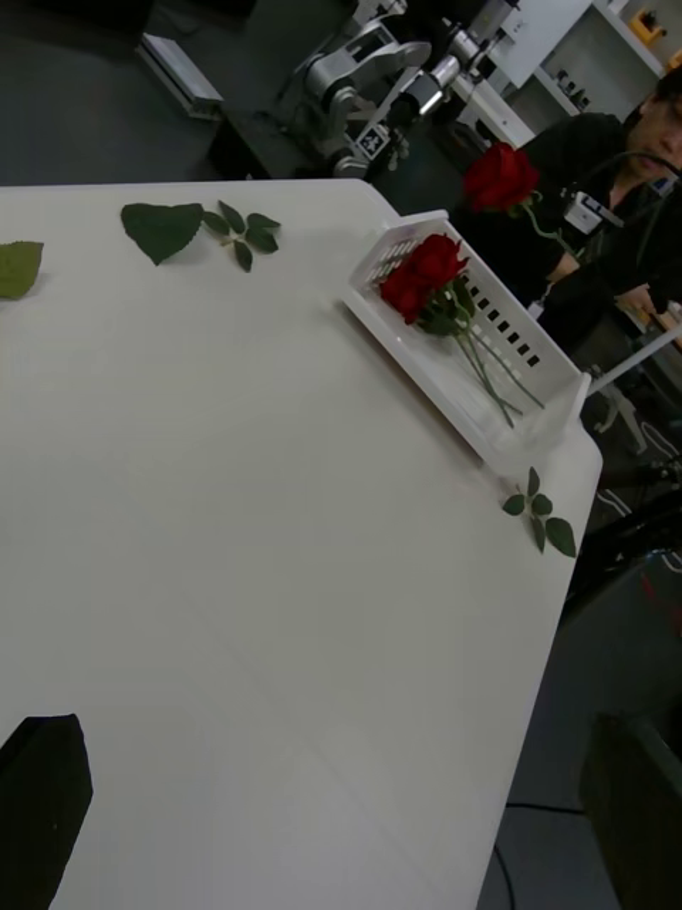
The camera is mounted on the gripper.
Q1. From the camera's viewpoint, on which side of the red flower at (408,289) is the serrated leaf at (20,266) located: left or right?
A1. left

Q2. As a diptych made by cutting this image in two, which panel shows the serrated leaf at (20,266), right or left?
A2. left

